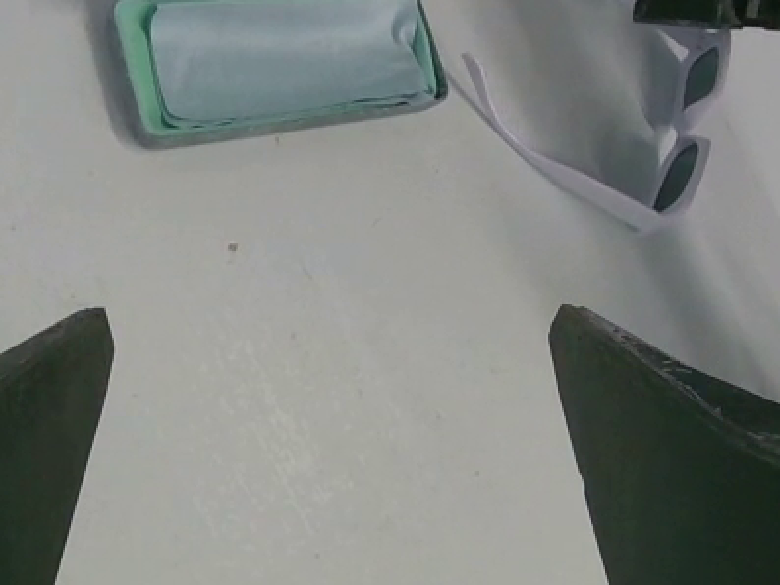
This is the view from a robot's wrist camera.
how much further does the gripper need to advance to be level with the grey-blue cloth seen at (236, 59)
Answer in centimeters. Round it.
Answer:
~20 cm.
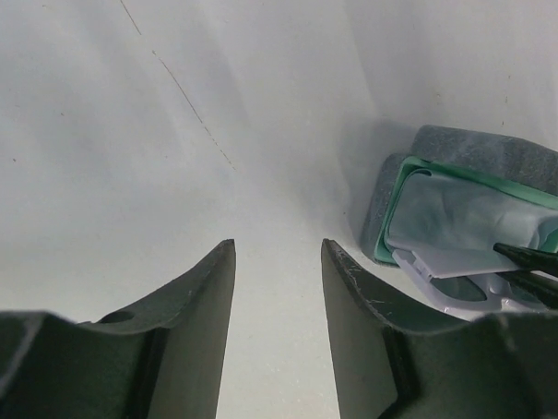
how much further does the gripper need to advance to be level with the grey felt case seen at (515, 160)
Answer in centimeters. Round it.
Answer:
~2 cm.
